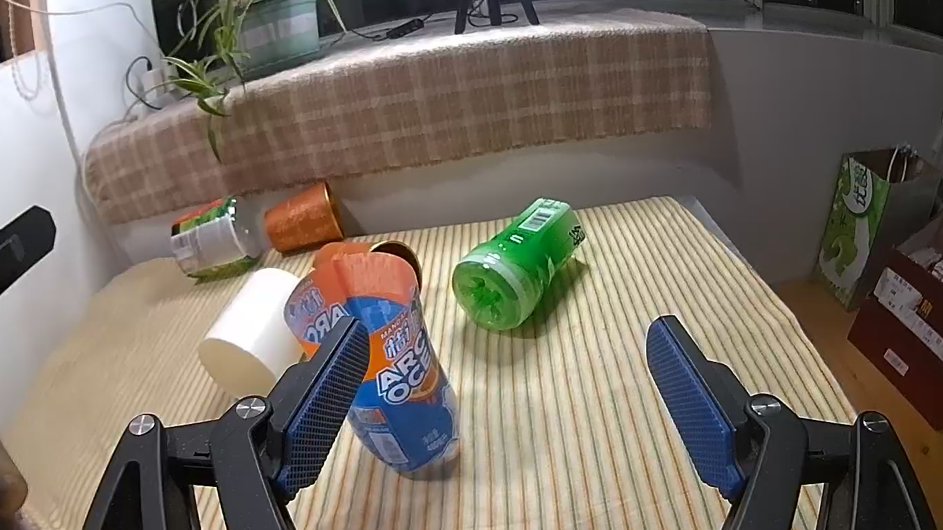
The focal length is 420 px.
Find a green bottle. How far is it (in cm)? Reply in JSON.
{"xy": [517, 259], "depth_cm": 30.5}
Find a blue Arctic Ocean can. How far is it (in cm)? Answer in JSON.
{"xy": [397, 368], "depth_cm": 17.5}
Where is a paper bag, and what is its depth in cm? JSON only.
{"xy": [859, 225], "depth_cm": 49.6}
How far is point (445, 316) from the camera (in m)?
0.341
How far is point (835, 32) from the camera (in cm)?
114.5
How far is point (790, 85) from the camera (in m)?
0.464
